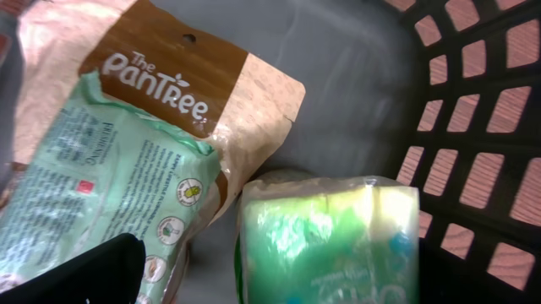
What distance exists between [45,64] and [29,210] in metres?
0.069

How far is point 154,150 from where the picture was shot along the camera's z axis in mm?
121

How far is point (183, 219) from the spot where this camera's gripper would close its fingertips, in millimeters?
48

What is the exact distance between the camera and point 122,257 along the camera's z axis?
0.085 metres

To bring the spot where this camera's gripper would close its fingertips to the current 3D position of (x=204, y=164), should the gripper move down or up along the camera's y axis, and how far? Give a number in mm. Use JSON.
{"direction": "up", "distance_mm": 28}

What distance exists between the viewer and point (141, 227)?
0.403 feet

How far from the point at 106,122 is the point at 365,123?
15.1 cm

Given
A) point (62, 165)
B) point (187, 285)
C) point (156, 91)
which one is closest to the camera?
point (62, 165)

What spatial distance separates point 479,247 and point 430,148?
0.062 meters

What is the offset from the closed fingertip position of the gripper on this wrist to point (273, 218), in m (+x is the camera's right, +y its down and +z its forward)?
(0.002, -0.017, -0.026)

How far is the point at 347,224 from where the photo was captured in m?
0.072

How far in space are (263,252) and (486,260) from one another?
0.100 metres

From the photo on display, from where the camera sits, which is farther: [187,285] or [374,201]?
[187,285]

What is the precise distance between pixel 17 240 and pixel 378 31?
223 mm

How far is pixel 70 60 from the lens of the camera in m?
0.131

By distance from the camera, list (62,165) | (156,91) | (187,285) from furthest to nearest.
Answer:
1. (187,285)
2. (156,91)
3. (62,165)

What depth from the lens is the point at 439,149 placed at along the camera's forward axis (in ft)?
0.502

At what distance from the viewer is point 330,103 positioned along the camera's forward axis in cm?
18.2

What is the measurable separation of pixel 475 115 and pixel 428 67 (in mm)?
49

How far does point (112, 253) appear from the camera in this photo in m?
0.081

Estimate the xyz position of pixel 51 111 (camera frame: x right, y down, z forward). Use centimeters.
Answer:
(-10.0, -1.9, 12.3)

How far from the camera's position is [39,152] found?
11.6cm

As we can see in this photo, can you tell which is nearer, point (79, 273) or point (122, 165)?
point (79, 273)

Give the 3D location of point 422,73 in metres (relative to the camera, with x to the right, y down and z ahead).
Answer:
(0.098, -0.052, 0.177)

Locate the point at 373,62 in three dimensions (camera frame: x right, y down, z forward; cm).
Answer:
(6.9, -6.1, 18.4)

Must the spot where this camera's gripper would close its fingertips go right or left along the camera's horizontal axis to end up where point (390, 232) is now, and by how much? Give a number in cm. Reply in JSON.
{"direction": "right", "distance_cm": 3.3}

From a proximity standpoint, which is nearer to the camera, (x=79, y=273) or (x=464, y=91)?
(x=79, y=273)
